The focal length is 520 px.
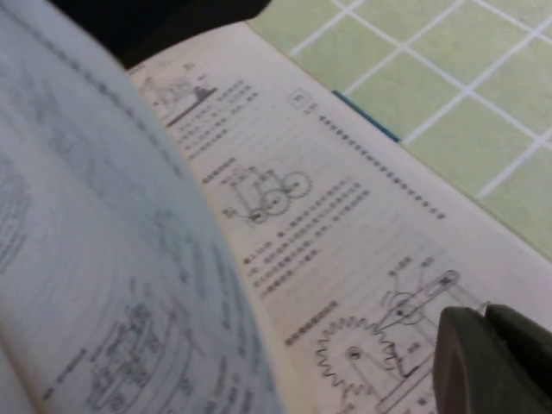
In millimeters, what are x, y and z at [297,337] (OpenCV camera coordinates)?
(9, 46, 194)

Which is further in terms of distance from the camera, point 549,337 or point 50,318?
point 50,318

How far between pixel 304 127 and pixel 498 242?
0.312ft

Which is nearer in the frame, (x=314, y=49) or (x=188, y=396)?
(x=188, y=396)

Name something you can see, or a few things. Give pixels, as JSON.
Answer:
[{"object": "lifted page", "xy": [103, 285]}]

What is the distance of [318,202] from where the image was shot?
218mm

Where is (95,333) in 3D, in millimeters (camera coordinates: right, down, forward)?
(-70, 47, 206)

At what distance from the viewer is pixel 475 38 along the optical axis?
256 millimetres

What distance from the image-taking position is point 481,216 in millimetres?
203

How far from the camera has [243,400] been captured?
0.19 meters

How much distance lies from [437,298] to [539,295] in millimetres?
34

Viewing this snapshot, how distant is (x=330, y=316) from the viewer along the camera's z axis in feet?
0.64

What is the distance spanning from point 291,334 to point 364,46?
0.15 metres

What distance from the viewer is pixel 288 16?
28.2cm

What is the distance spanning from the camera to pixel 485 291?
0.618 ft

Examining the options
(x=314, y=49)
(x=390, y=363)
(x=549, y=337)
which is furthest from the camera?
(x=314, y=49)

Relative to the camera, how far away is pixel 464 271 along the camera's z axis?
19.3 centimetres

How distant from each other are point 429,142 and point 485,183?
0.098ft
